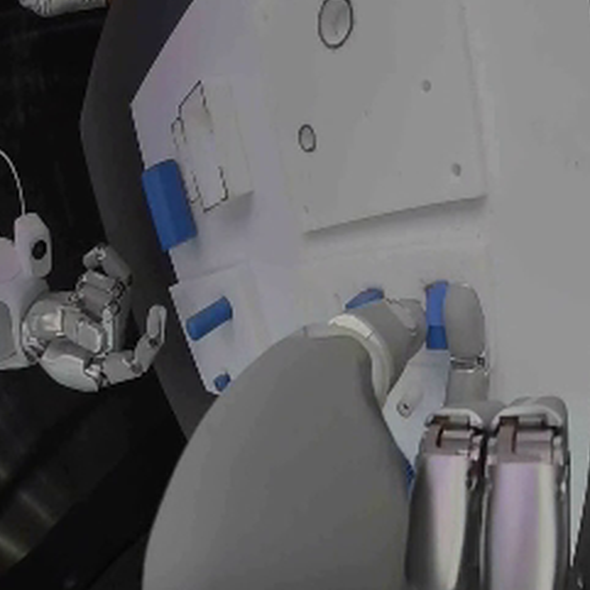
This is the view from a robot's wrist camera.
I need to know which is nearer the camera, the point at (520,287) or the point at (153,324).

The point at (520,287).

Which is nearer to us in this shot, the point at (490,277) or the point at (133,253)?

The point at (490,277).

What's the distance from my viewpoint to the point at (444,118)? Measure in millimetres. A rough figure will do.

Approximately 120 mm.

How far is the point at (209,317) from where the picture was taken? Measure in millimetres. A rough figure will do.

Approximately 261 mm.

How far do you reckon the point at (444,118) is from the point at (209,317)? Measure in millimetres. A rough figure will do.

Approximately 200 mm.

